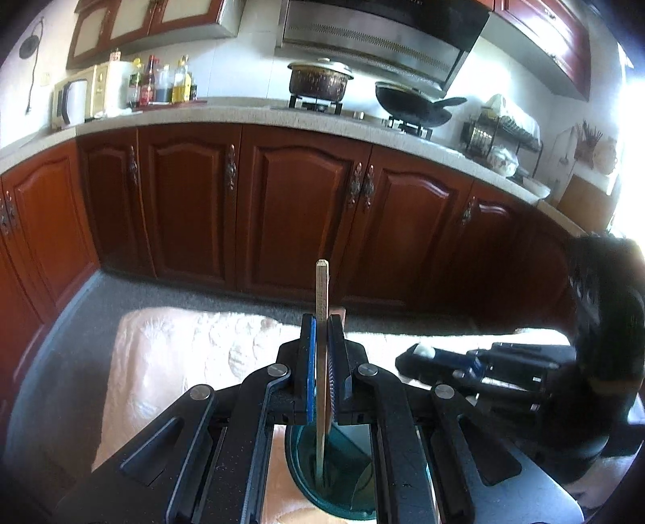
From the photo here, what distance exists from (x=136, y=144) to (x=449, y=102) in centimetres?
107.3

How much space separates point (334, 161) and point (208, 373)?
0.669m

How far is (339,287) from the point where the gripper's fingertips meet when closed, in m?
0.893

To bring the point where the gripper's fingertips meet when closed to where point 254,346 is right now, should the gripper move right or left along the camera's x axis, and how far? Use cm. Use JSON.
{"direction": "left", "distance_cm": 7.4}

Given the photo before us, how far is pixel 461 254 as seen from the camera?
0.921m

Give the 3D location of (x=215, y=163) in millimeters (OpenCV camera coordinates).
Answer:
(-332, -322, 705)

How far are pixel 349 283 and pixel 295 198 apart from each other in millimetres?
416

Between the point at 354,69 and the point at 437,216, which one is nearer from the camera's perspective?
the point at 437,216

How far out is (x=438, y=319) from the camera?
116.0 centimetres

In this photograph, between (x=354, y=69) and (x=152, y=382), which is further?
(x=354, y=69)

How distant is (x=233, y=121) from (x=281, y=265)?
54.8 centimetres

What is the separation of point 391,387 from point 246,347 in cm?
23.4

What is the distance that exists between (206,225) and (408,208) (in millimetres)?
722

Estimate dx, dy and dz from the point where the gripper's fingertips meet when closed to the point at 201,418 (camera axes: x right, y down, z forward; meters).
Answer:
(-0.033, 0.009, -0.076)

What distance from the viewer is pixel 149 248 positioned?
883mm

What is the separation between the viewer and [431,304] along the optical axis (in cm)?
109.0

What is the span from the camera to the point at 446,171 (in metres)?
0.723

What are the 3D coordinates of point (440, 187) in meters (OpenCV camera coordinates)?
(0.420, -0.262, 0.758)

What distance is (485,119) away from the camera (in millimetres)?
941

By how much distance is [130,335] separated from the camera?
0.826ft

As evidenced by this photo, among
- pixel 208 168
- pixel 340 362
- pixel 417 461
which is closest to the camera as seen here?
pixel 417 461

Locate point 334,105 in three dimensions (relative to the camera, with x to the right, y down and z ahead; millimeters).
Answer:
(65, -646, 867)

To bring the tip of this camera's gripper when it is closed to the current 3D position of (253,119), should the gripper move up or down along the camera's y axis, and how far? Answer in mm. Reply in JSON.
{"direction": "up", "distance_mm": 454}

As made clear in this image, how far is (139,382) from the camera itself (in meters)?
0.206

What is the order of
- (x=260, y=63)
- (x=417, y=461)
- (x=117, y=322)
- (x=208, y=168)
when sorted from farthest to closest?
(x=260, y=63) → (x=117, y=322) → (x=208, y=168) → (x=417, y=461)

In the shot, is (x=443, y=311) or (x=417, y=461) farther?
(x=443, y=311)

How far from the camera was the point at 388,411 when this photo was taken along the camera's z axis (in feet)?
0.199
